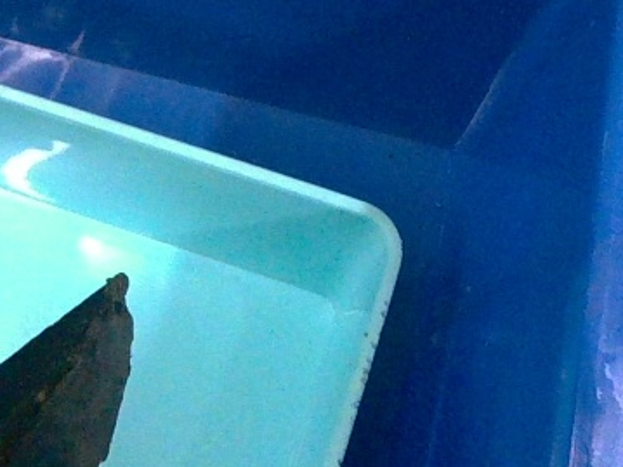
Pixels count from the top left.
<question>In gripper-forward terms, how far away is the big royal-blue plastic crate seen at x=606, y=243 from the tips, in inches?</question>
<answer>around 1.0in</answer>
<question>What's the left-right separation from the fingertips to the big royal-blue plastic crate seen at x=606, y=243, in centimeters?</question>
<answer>3.6cm right</answer>
